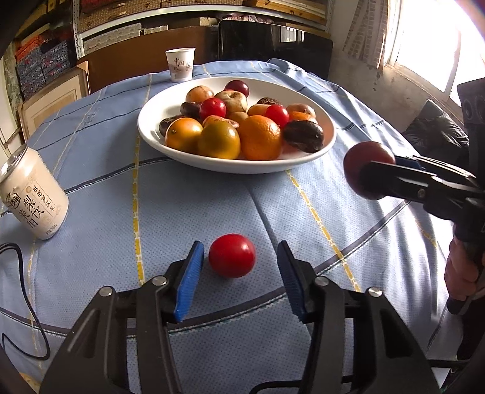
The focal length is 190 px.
If someone denied that the white paper cup near (179, 64) is nearer the camera than the small round red tomato-like fruit near (232, 255), would they be right or wrong? Right.
If someone wrongly assumed the small round red tomato-like fruit near (232, 255) and the white paper cup near (179, 64) were equally far from the camera, would they underestimate or overestimate how big the small round red tomato-like fruit near (232, 255) is compared with the white paper cup near (179, 64)? Overestimate.
